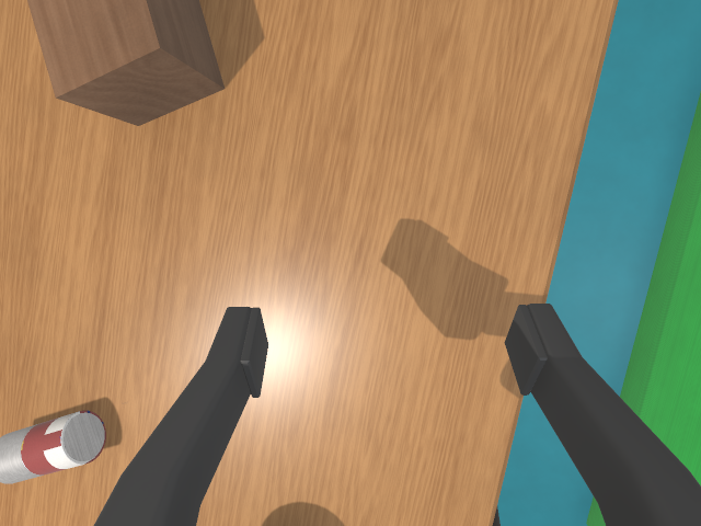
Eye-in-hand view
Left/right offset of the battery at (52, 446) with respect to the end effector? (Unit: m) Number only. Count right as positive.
-0.155
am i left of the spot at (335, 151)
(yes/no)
No.
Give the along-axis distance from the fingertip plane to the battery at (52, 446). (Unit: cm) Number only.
1.0
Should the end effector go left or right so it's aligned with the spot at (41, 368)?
left
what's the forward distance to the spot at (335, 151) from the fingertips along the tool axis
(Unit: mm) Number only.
93
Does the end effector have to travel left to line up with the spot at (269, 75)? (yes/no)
Yes.
